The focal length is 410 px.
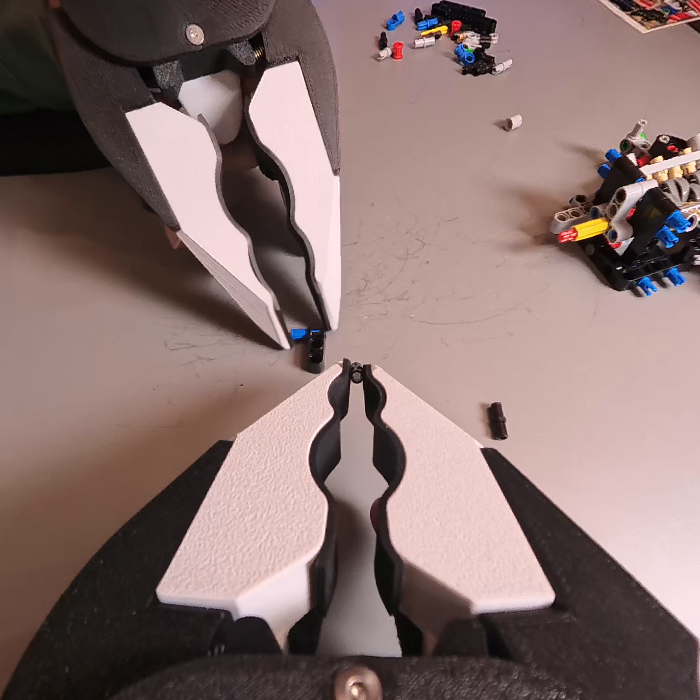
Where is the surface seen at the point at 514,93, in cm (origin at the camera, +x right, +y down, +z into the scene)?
(11.5, -17.5, 31.2)

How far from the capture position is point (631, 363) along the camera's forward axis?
0.189 metres

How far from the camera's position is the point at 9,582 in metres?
0.145

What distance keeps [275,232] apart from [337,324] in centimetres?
7.8

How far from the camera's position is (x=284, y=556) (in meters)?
0.066

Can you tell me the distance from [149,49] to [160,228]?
10.4 centimetres

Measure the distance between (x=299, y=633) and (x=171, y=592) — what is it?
0.095 meters

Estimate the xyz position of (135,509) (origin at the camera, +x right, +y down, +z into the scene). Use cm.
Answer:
(-8.6, 6.5, 15.9)

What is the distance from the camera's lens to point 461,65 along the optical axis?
1.095 ft

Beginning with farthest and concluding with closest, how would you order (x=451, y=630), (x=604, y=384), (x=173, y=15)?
1. (x=604, y=384)
2. (x=173, y=15)
3. (x=451, y=630)

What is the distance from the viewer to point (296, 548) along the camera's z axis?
0.220ft

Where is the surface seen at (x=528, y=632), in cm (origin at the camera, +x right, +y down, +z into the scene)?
(2.6, 4.1, 5.4)

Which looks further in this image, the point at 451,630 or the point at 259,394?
the point at 259,394

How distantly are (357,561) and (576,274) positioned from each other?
182mm

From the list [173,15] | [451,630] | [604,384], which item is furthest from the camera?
[604,384]

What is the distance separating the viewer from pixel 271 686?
4.5 centimetres

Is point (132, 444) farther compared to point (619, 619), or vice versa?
point (132, 444)

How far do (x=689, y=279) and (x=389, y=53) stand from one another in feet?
0.867

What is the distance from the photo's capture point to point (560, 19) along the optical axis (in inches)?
14.50

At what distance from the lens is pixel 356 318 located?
0.685 feet

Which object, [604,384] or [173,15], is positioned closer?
[173,15]

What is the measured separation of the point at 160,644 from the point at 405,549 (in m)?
0.039

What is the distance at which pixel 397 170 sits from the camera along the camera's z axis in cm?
27.0
